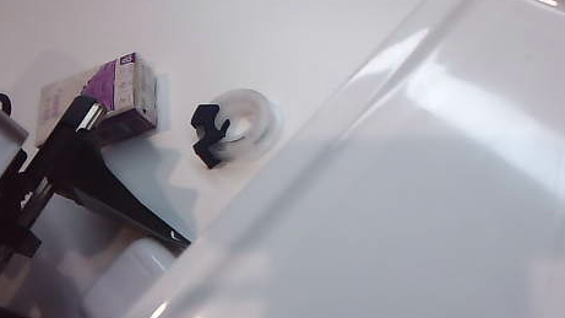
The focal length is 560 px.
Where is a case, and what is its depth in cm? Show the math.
Position in the image: (123, 287)
Endpoints: (108, 268), (139, 298)
Size in the image = √((139 - 108)² + (298 - 268)²) = 43 px
True size ≈ 2.5 cm
Depth = focal length × true size / size in the image = 560 × 2.5 / 43 = 32.6 cm
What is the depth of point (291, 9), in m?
0.41
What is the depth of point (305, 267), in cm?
29.7
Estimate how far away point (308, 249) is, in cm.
30.2
